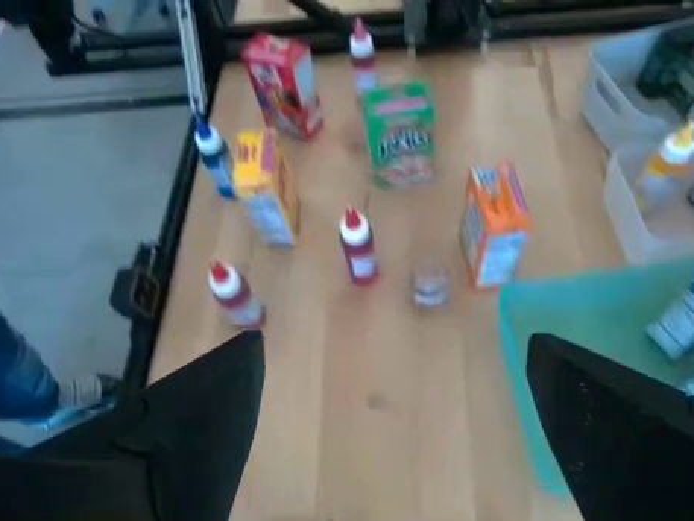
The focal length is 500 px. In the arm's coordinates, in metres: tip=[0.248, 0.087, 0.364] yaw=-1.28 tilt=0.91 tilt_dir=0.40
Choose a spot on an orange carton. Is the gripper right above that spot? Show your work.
Orange carton: pixel (263, 189)
Going straight down, the gripper lands at: (425, 513)
Gap right in the image ≈ -0.139 m
Gap up in the image ≈ 0.284 m
Image right, in the arm's axes = (cos(yaw), sin(yaw)) = (cos(-1.28), sin(-1.28)) = (0.287, -0.958)
Image up, in the arm's axes = (-sin(yaw), cos(yaw)) = (0.958, 0.287)
Move = gap right * image right + gap up * image up = -0.139 * (0.287, -0.958) + 0.284 * (0.958, 0.287) = (0.232, 0.215) m
Target = tip + move = (0.248, 0.087) + (0.232, 0.215) = (0.480, 0.302) m
Length of the move = sqrt(0.232^2 + 0.215^2) = 0.316 m
Lined up (within 0.02 m)? 0.316 >= 0.02, so no
